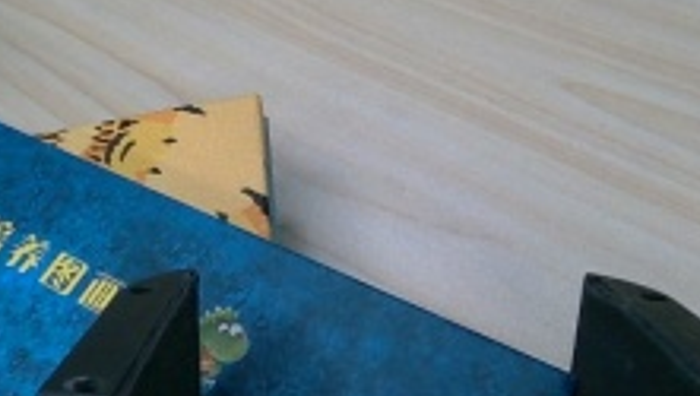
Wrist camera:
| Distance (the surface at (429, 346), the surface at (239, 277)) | 3.4 centimetres |
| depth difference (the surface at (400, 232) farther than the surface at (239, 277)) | 4.4 centimetres |
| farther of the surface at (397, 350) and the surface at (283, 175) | The surface at (283, 175) |
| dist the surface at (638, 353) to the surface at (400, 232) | 8.3 centimetres |
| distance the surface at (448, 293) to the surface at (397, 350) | 4.7 centimetres |
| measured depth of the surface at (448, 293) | 15.0 centimetres |
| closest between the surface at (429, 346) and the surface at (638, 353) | The surface at (638, 353) |
